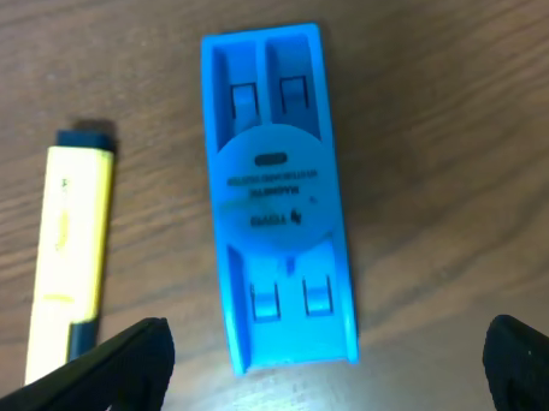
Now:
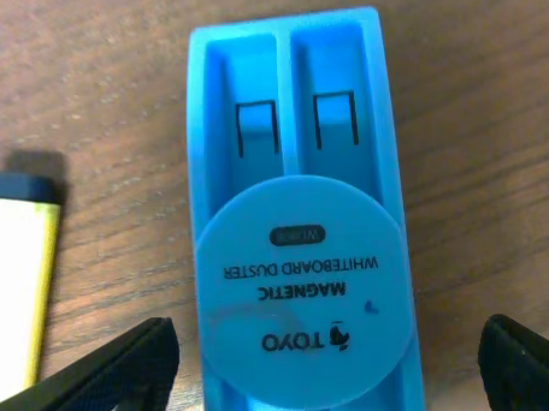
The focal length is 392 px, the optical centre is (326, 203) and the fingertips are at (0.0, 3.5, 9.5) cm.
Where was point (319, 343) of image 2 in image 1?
[284, 220]
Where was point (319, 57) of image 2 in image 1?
[283, 55]
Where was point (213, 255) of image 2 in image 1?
[221, 172]
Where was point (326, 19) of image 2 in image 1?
[287, 32]
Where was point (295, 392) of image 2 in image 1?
[271, 247]
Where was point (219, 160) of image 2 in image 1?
[222, 119]
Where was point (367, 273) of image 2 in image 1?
[311, 180]
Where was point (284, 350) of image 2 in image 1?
[264, 224]
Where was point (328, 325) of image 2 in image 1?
[289, 210]
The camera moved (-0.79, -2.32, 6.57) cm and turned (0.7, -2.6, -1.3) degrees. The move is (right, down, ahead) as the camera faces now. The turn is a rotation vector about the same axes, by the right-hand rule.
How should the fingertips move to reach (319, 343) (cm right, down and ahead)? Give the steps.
Match in image 1: (284, 220)
Lens distortion: small
Corrected for the turn = (284, 220) rotated by (-0.7, 2.6, 1.3) degrees = (301, 224)
Shift in y = 224 - 343 = -119 px
Pixels from centre = 224 - 203 = 21 px
Depth = (focal length * move down - pixels from centre * move ahead) / shift = (392 * (-2.32) - 21 * 6.57) / (-119) = (-909.44 - 137.97) / (-119) = -1047.41 / (-119) = 8.8 cm
Right of the camera = (x - centre x) * depth / focal length = (319 - 326) * 8.8 / 392 = -0.2 cm
Down from the camera = (y - centre y) * depth / focal length = (343 - 203) * 8.8 / 392 = 3.1 cm
From the fingertips = (right, down, depth) - fingertips = (-0.2, 3.1, 8.8) - (0.0, 3.5, 9.5) = (-0.2, -0.4, -0.7) cm
Between the fingers? yes
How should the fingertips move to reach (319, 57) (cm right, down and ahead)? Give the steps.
Match in image 1: (283, 55)
Lens distortion: small
Corrected for the turn = (283, 55) rotated by (-0.7, 2.6, 1.3) degrees = (304, 60)
Shift in x = 304 - 319 = -15 px
Pixels from centre = 304 - 326 = -22 px
Depth = (focal length * move right - pixels from centre * move ahead) / shift = (392 * (-0.79) - (-22) * 6.57) / (-15) = (-309.68 - (-144.54)) / (-15) = -165.14 / (-15) = 11.0 cm
Right of the camera = (x - centre x) * depth / focal length = (319 - 326) * 11.0 / 392 = -0.2 cm
Down from the camera = (y - centre y) * depth / focal length = (57 - 203) * 11.0 / 392 = -4.1 cm
From the fingertips = (right, down, depth) - fingertips = (-0.2, -4.1, 11.0) - (0.0, 3.5, 9.5) = (-0.2, -7.6, 1.5) cm
Between the fingers? no
